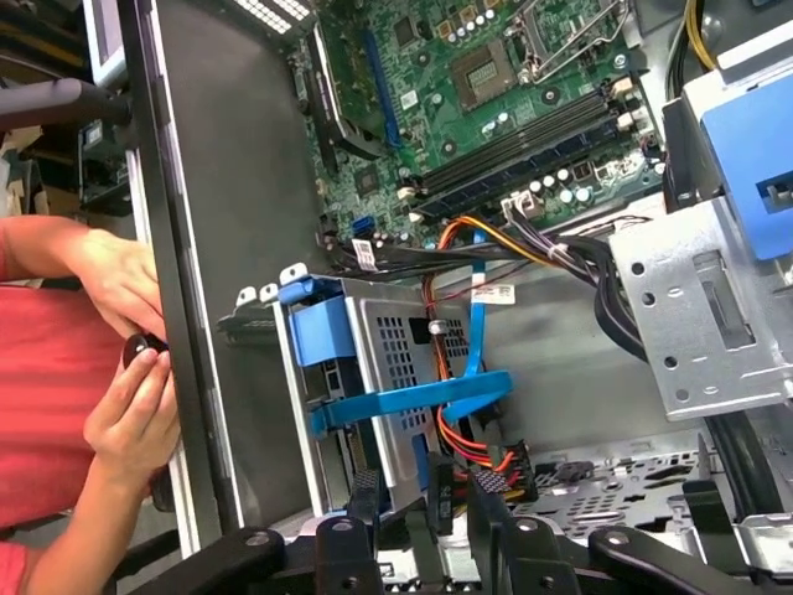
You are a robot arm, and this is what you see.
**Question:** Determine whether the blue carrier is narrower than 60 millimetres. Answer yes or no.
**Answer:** Yes

